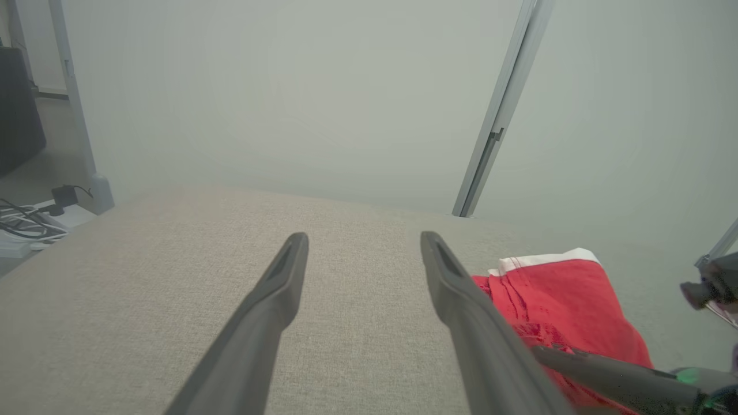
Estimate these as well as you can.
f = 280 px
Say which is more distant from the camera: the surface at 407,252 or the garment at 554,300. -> The surface at 407,252 sits farther back.
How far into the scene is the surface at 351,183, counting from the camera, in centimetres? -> Roughly 75.7 cm from the viewpoint.
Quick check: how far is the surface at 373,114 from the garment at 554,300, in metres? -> The distance is about 0.568 m.
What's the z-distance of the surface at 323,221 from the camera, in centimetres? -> Maybe 40.0 cm.
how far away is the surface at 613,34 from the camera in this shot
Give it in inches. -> I'd estimate 24.6 in.
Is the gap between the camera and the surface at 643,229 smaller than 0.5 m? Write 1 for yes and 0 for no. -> 0
